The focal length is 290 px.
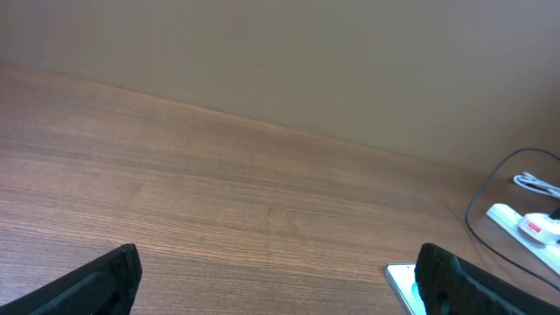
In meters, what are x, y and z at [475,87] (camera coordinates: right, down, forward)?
(0.441, -0.161, 0.637)

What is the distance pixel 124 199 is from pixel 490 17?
72.1cm

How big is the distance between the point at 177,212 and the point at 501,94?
74.2 cm

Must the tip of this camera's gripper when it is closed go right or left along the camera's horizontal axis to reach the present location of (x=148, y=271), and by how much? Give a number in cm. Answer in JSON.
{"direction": "left", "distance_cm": 12.1}

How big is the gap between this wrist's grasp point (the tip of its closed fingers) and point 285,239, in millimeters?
257

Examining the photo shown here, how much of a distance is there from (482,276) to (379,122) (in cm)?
63.1

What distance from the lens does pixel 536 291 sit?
39.9cm

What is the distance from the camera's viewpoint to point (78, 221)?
280 millimetres

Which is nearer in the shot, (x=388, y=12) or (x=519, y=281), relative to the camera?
(x=519, y=281)

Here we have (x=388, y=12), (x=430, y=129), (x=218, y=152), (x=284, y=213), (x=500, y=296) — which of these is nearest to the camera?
(x=500, y=296)

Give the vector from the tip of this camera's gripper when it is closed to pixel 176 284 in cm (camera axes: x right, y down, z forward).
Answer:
(-9.4, 8.1, 16.1)

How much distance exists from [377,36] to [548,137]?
1.846 feet

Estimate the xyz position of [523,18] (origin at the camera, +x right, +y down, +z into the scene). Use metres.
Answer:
(0.489, -0.281, 0.567)

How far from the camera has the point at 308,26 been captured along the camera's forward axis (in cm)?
54.0

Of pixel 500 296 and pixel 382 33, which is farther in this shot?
pixel 382 33

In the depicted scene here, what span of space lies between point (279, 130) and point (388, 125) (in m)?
0.265

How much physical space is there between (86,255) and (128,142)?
0.667ft

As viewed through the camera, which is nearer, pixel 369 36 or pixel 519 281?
pixel 519 281

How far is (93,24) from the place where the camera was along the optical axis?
0.505 metres

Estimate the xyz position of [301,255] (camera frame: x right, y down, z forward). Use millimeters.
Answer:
(24, 114, 330)

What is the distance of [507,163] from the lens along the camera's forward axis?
763 millimetres

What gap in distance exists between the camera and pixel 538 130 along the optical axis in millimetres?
715

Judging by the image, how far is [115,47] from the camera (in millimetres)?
528

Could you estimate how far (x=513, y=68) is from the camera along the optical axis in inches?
24.45

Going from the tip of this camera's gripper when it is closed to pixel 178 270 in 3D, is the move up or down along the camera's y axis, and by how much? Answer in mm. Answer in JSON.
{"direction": "down", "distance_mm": 73}

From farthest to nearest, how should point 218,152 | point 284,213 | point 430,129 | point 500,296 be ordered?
point 430,129
point 218,152
point 284,213
point 500,296

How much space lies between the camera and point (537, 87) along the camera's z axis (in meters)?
0.651
